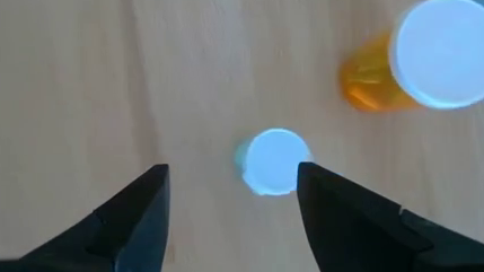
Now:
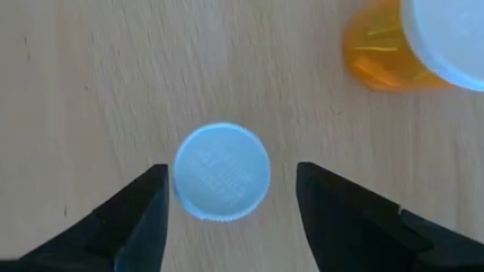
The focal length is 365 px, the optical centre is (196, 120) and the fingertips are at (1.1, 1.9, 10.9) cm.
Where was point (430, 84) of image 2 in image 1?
[402, 107]
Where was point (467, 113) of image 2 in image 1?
[428, 128]
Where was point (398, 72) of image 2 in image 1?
[380, 99]
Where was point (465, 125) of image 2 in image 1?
[426, 137]
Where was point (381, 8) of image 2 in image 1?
[368, 53]
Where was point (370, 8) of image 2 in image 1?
[358, 52]
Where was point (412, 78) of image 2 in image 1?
[389, 103]
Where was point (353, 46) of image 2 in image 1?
[347, 79]
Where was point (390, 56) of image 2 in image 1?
[375, 87]
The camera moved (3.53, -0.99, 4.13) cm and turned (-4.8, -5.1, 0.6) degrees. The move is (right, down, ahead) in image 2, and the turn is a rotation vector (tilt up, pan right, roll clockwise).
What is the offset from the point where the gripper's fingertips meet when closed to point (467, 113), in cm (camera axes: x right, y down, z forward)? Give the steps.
Match in image 1: (428, 128)
Lens distortion: small
Without the rotation = (428, 128) rotated by (4.8, 5.1, -0.6) degrees = (477, 94)
Parallax in y = 94 - 113 = -19 px
Pixels from centre = 94 - 120 = -26 px
Depth = (focal length * move down - pixels from centre * move ahead) / parallax = (365 * (-0.99) - (-26) * 4.13) / (-19) = (-361.35 - (-107.38)) / (-19) = -253.97 / (-19) = 13.4 cm
Right of the camera ≈ 10.1 cm
Down from the camera ≈ -0.3 cm
Offset = (right, down, depth) - fingertips = (10.1, -0.3, 13.4) - (1.1, 1.9, 10.9) = (9.0, -2.2, 2.5) cm
Between the fingers? no
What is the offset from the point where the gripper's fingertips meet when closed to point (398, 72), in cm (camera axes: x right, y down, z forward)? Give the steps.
Match in image 1: (380, 99)
Lens distortion: small
Without the rotation = (380, 99) rotated by (4.8, 5.1, -0.6) degrees = (424, 64)
Parallax in x = 424 - 398 = 26 px
Pixels from centre = 424 - 196 = 228 px
Depth = (focal length * move right - pixels from centre * move ahead) / parallax = (365 * 3.53 - 228 * 4.13) / 26 = (1288.45 - 941.64) / 26 = 346.81 / 26 = 13.3 cm
Right of the camera = (x - centre x) * depth / focal length = (398 - 196) * 13.3 / 365 = 7.4 cm
Down from the camera = (y - centre y) * depth / focal length = (72 - 120) * 13.3 / 365 = -1.7 cm
Offset = (right, down, depth) - fingertips = (7.4, -1.7, 13.3) - (1.1, 1.9, 10.9) = (6.3, -3.6, 2.4) cm
Between the fingers? no
